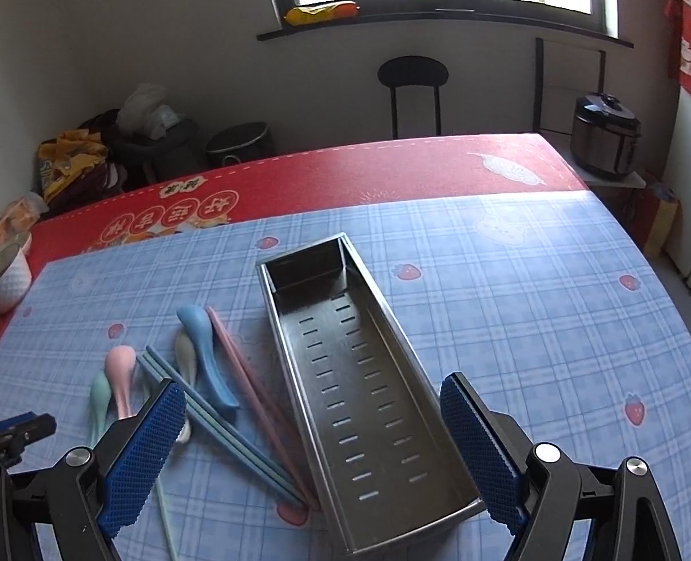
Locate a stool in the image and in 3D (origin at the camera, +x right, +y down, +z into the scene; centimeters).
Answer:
(411, 74), at (24.1, -70.4, 105.1)

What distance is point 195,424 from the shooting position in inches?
10.66

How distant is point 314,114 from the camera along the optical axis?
121.9cm

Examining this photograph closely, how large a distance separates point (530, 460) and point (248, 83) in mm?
1365

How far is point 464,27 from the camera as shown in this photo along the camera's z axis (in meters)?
0.978

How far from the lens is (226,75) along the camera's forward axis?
109.6 cm

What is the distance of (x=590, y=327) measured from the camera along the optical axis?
0.928 ft

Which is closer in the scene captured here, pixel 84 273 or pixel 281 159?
pixel 84 273

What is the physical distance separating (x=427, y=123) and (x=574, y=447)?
1.232 m

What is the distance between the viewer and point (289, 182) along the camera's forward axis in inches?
21.53

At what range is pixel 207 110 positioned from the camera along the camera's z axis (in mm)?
1181

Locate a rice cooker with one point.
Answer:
(606, 134)

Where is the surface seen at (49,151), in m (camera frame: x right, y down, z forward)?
(-0.975, -0.452, 0.816)

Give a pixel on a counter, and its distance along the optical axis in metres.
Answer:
[515, 311], 0.313 metres

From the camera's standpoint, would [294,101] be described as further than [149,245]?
Yes

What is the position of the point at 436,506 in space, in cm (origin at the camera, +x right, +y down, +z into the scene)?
(6.7, 15.5, 20.3)

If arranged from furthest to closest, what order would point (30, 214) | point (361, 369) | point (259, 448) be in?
point (30, 214) → point (361, 369) → point (259, 448)

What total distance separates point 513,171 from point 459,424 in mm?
494

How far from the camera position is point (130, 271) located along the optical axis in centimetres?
44.8

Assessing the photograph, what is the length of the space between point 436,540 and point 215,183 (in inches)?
24.24
